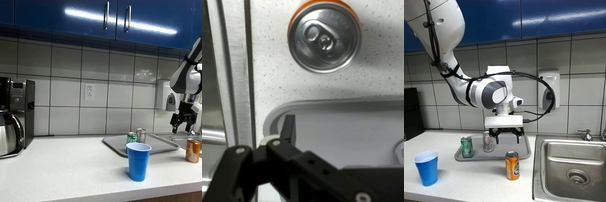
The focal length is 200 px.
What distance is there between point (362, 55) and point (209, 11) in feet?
0.631

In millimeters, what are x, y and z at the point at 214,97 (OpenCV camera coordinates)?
(-197, -8, 468)

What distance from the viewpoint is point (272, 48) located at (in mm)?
261

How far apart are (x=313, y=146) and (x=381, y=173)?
263mm

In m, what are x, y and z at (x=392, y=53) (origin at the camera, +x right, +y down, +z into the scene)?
(0.114, -0.060, 0.255)

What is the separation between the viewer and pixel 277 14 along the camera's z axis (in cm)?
23.8

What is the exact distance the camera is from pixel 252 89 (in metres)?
0.295

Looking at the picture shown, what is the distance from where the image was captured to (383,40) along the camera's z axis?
246mm

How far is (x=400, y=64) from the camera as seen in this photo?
0.262 m

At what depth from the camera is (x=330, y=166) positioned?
87mm

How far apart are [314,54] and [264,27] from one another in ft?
0.397

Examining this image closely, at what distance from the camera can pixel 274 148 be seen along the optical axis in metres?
0.109

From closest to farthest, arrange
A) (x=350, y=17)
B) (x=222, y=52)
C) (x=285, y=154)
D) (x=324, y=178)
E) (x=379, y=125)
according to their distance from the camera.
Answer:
(x=324, y=178)
(x=285, y=154)
(x=350, y=17)
(x=222, y=52)
(x=379, y=125)

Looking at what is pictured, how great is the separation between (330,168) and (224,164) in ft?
0.162

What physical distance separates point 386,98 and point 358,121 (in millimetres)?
57

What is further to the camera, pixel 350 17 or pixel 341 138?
pixel 341 138

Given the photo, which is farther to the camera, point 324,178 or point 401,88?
point 401,88

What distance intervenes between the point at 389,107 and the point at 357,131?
0.064m

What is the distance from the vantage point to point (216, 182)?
0.086 meters

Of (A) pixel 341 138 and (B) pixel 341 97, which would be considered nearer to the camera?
(B) pixel 341 97

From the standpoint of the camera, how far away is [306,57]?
15.6cm

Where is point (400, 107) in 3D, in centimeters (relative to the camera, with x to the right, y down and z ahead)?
(14.3, 0.9, 29.4)

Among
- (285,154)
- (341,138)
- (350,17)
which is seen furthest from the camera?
(341,138)
